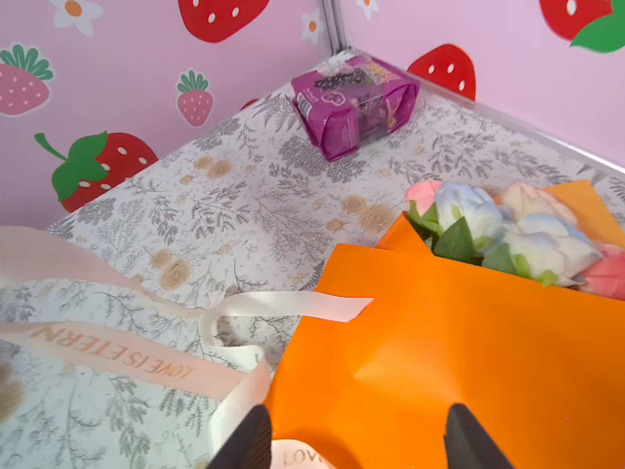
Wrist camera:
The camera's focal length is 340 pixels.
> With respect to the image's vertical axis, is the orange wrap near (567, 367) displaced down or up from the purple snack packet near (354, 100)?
down
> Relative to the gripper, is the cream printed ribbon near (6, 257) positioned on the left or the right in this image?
left
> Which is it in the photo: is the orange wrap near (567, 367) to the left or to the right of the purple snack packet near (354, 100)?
right
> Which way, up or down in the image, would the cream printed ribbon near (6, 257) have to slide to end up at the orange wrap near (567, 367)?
down
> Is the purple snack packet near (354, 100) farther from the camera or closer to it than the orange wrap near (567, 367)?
farther
